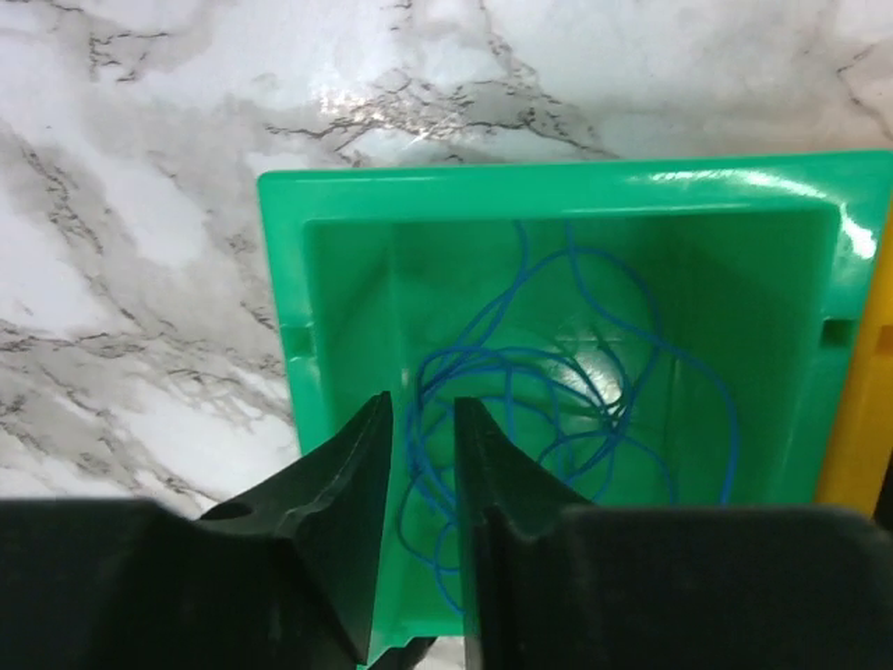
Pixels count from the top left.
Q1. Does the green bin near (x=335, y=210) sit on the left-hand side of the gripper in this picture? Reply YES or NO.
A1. YES

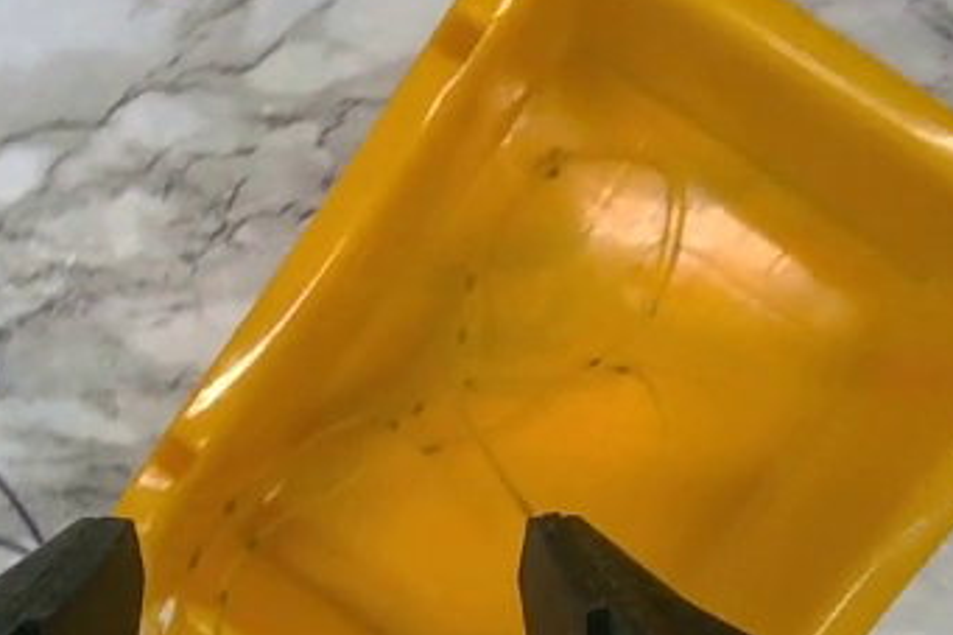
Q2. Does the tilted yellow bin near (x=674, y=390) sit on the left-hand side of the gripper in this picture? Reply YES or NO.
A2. NO

